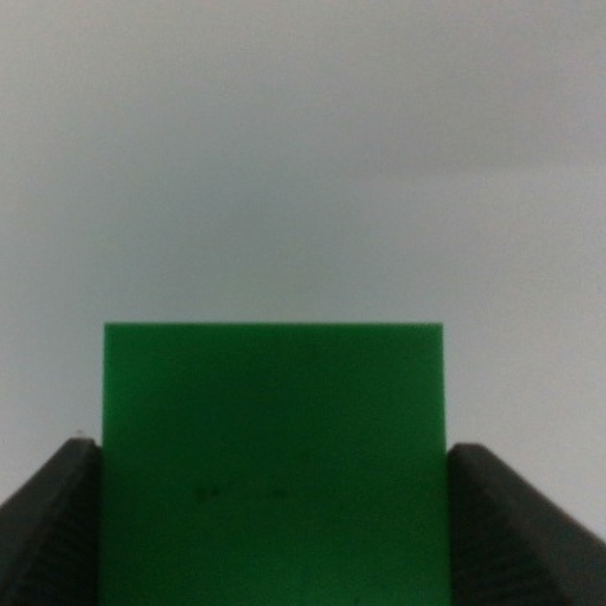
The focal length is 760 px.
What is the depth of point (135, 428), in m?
0.117
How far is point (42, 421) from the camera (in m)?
0.278
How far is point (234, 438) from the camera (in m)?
0.117
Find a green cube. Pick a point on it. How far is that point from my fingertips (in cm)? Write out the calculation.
Where the fingertips would meet: at (269, 504), depth ~ 11.9 cm
Green cube: at (273, 504), depth ~ 11.5 cm
Ahead = object depth - fingertip depth = 11.5 - 11.9 = -0.4 cm
Right of the fingertips ~ 0.0 cm
Down from the fingertips ~ -0.1 cm
Straight-line distance = sqrt(ahead**2 + right**2 + down**2) = sqrt((-0.4)**2 + 0.0**2 + (-0.1)**2) = 0.4 cm
